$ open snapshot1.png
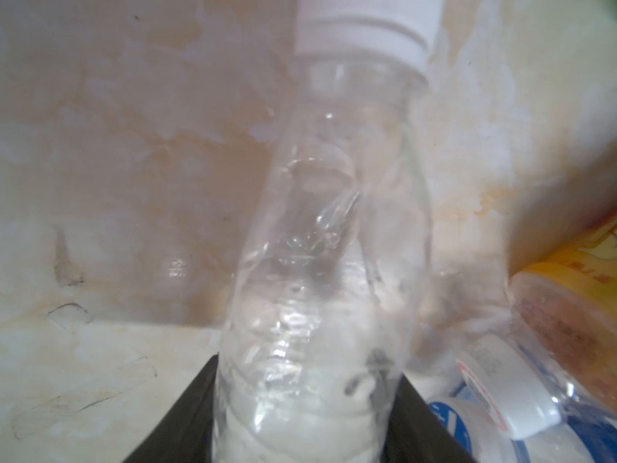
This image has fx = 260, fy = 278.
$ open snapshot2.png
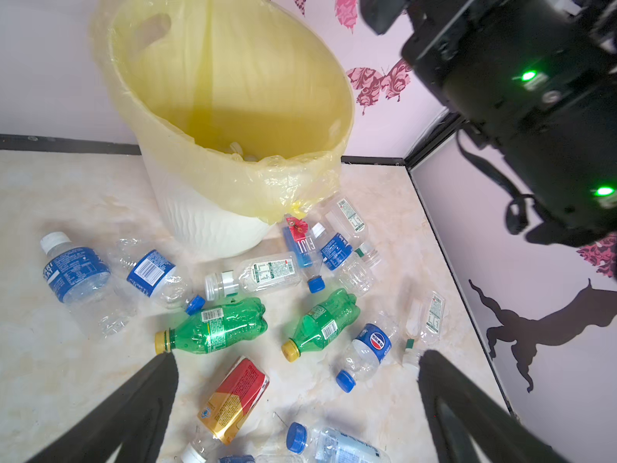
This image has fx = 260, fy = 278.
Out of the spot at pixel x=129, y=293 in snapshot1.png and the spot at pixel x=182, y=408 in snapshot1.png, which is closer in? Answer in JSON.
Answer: {"answer": "spot at pixel x=182, y=408 in snapshot1.png"}
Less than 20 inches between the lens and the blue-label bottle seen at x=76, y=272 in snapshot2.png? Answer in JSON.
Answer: {"answer": true}
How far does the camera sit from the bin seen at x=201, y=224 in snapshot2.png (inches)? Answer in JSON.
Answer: {"answer_in": 13.5}
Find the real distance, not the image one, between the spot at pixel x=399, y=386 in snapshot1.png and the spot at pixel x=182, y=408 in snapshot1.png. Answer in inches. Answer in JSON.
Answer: {"answer_in": 2.3}
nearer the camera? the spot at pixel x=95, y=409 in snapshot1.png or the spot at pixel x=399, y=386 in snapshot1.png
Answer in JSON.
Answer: {"answer": "spot at pixel x=399, y=386 in snapshot1.png"}
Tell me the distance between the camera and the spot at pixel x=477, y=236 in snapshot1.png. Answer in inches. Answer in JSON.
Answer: {"answer_in": 4.4}
